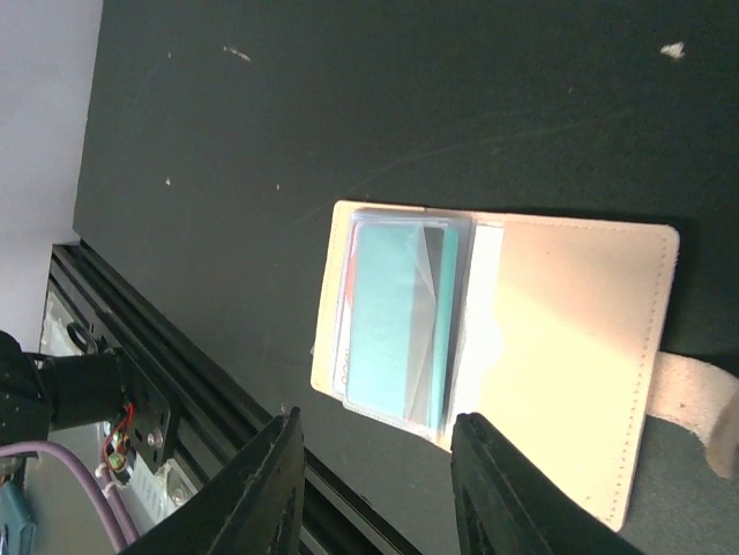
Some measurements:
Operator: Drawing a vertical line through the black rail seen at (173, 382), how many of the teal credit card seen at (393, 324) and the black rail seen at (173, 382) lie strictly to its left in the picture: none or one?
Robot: none
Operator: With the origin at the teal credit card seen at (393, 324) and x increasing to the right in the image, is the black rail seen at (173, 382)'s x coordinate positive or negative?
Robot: negative
